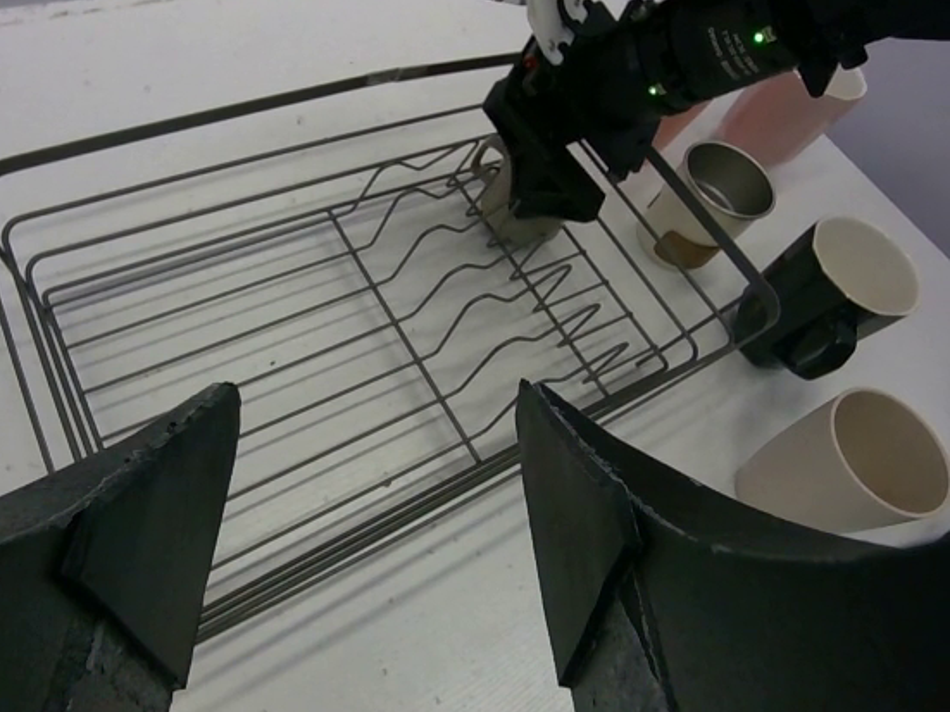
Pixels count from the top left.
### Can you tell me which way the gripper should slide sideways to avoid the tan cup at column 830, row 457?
Left

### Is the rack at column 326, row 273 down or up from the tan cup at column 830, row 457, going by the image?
Up

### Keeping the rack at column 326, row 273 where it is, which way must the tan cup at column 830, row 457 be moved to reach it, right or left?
Left

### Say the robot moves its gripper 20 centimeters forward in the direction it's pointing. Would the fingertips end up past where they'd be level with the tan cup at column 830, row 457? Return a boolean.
True

